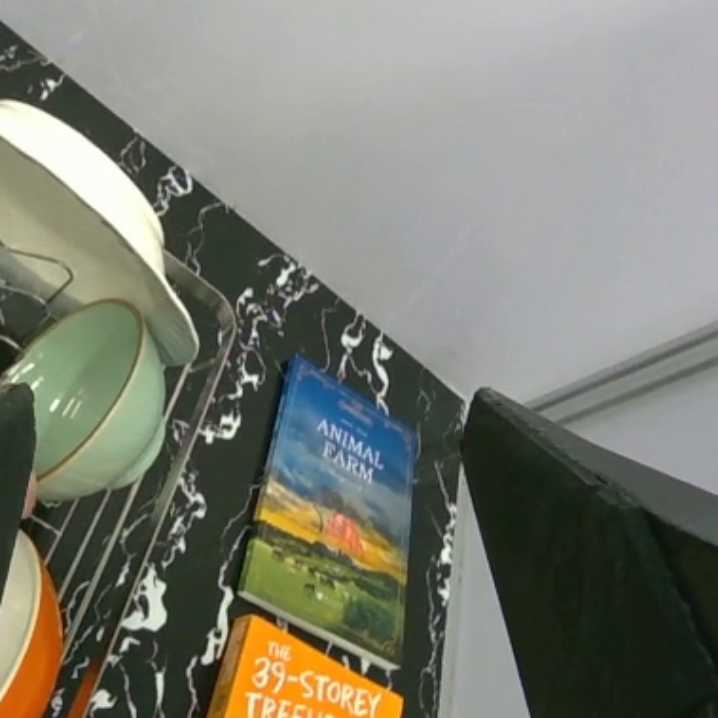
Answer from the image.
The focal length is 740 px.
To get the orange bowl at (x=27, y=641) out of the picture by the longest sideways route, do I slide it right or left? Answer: right
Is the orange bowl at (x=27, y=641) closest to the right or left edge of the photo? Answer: left
